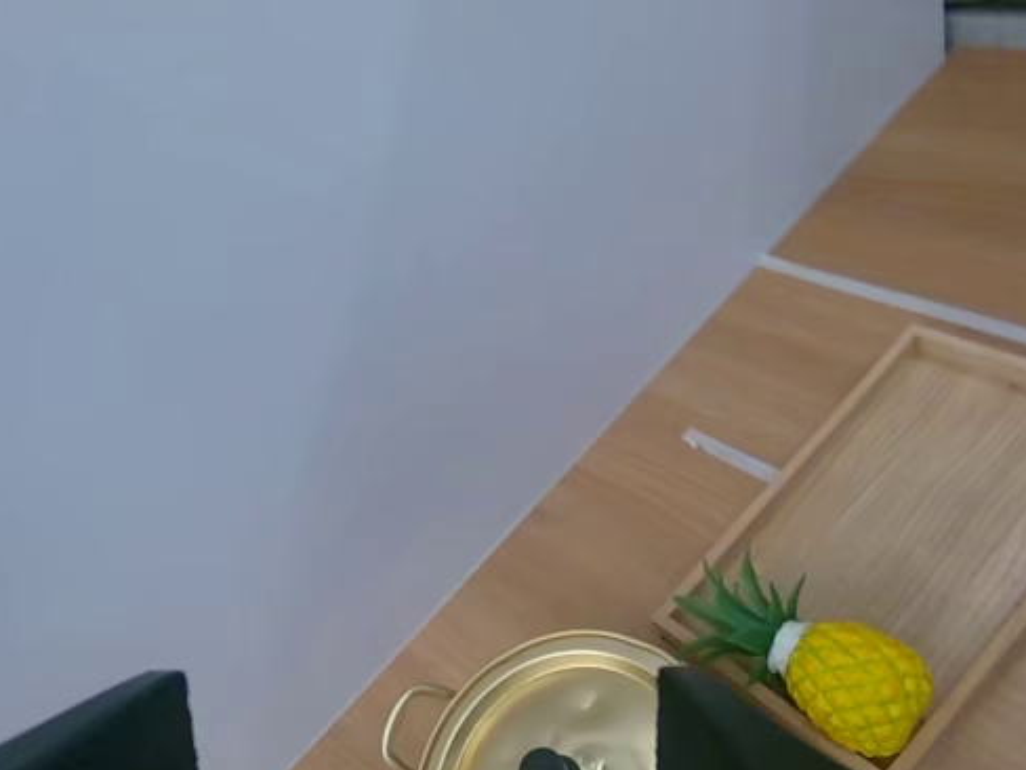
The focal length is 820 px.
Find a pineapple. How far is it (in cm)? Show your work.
Position in the image: (854, 678)
Edges: (711, 597), (919, 716)
Apparent size = sqrt((919 - 711)^2 + (716 - 597)^2) = 240 px
Actual size: about 11.2 cm
Depth = focal length * actual size / apparent size = 820 * 11.2 / 240 = 38.3 cm
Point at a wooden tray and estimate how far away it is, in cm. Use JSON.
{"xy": [951, 495], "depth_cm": 47.1}
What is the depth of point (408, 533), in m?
0.55
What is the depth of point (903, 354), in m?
0.53
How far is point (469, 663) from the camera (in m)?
0.56
